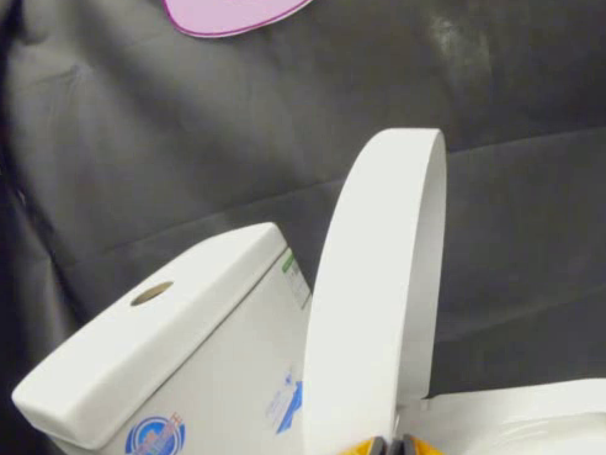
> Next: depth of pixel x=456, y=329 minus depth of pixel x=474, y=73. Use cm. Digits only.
11.1
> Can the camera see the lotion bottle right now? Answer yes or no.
No
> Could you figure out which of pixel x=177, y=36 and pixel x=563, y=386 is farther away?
pixel x=177, y=36
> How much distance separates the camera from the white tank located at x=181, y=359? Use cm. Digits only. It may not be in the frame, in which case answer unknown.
29.5
